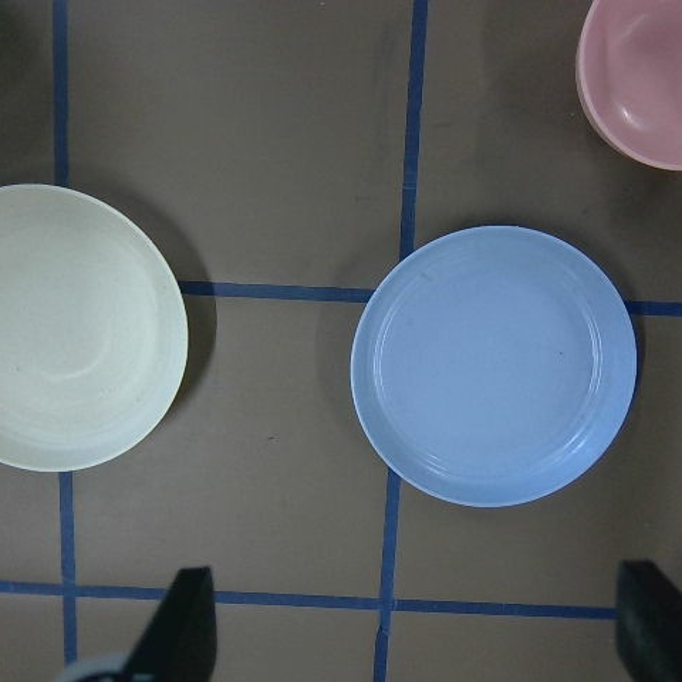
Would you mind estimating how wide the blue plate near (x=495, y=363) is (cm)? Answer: 20.0
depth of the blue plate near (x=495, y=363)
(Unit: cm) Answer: 48.4
